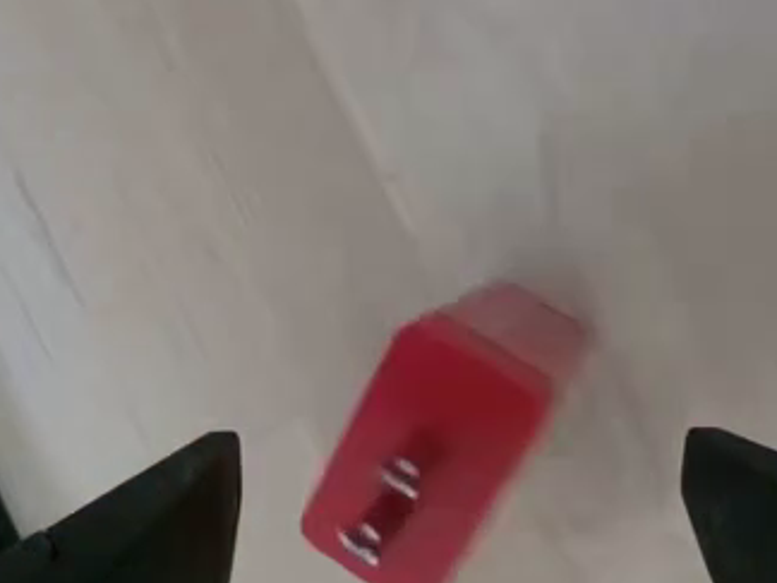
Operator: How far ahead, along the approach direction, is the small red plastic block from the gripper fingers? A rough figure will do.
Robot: 0.01 m.
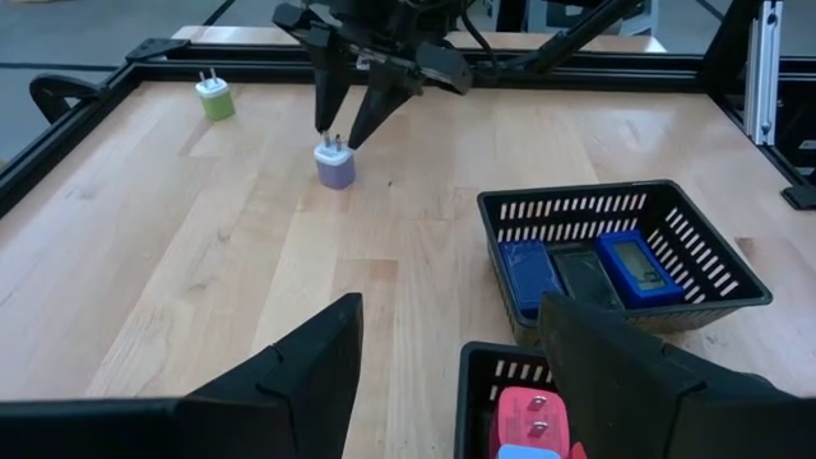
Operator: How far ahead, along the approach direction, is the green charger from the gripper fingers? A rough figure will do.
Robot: 0.37 m.
